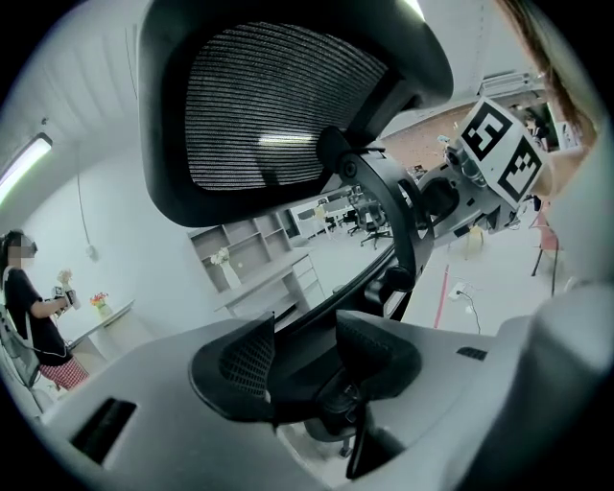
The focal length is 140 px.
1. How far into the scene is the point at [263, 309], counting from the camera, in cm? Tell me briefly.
The point at [263, 309] appears at a camera distance of 142.3 cm.
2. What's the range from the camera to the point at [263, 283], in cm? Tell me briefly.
The point at [263, 283] appears at a camera distance of 108.7 cm.
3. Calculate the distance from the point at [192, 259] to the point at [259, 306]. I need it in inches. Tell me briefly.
Going straight from the point at [192, 259] to the point at [259, 306] covers 31.4 in.
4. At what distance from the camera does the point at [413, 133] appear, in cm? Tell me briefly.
The range from the camera to the point at [413, 133] is 342.9 cm.
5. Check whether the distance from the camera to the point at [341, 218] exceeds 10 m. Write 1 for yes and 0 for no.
0
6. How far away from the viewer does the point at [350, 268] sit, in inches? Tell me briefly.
Looking through the camera, the point at [350, 268] is about 85.1 in away.
